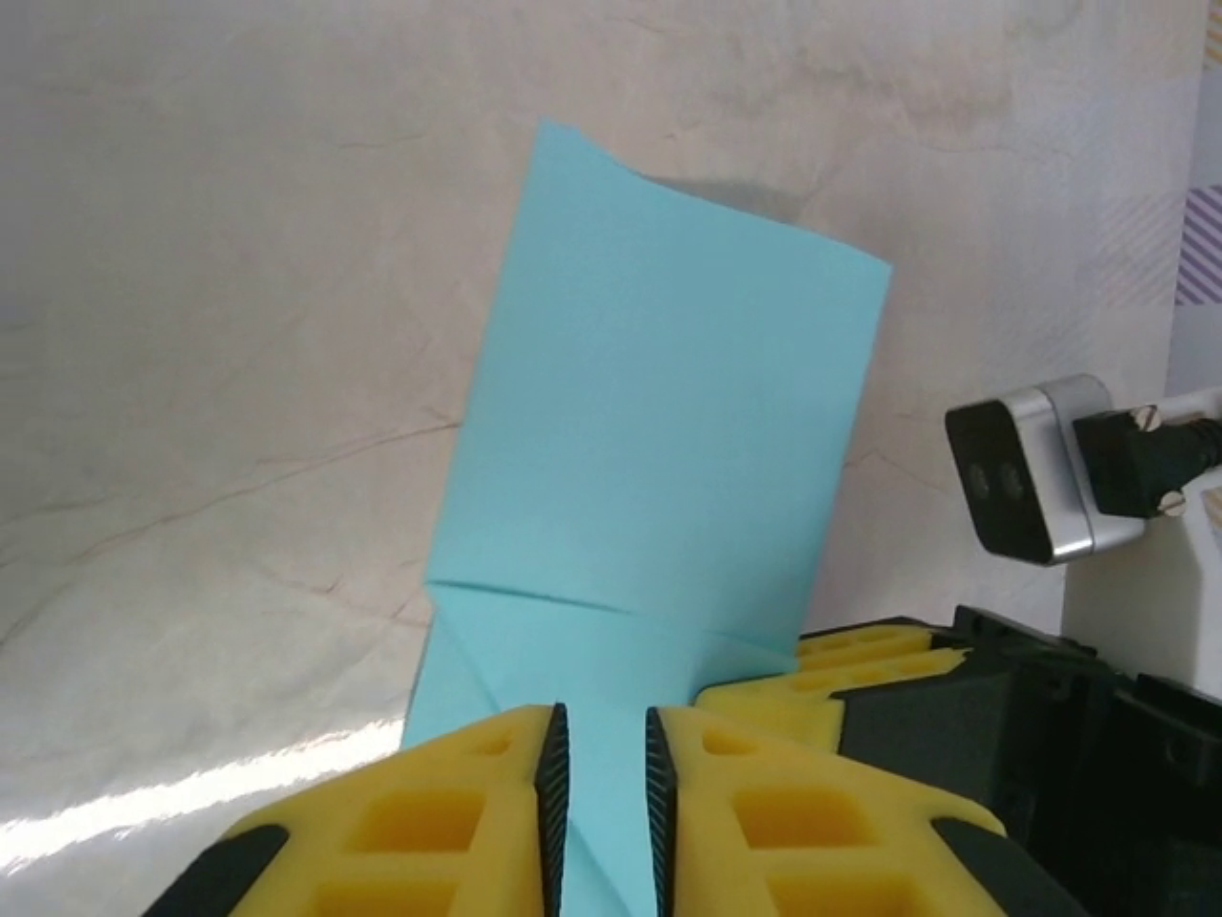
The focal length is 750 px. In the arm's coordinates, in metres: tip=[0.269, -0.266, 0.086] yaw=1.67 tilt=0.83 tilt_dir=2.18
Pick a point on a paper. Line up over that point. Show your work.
Paper: at (676, 354)
Where the gripper would land: (357, 625)
Gap right in the picture ≈ 0.080 m
Gap up in the picture ≈ 0.052 m
Picture right, in the arm's axes = (cos(yaw), sin(yaw)) = (cos(1.67), sin(1.67)) = (-0.099, 0.995)
Picture up, in the arm's axes = (-sin(yaw), cos(yaw)) = (-0.995, -0.099)
Move = gap right · picture right + gap up · picture up = 0.080 · (-0.099, 0.995) + 0.052 · (-0.995, -0.099) = (-0.060, 0.074) m
New position = tip + move = (0.269, -0.266) + (-0.060, 0.074) = (0.209, -0.192) m
Length of the move = √((-0.060)² + 0.074²) = 0.095 m
Lined up already (within 0.02 m)? 0.095 ≥ 0.02, so no
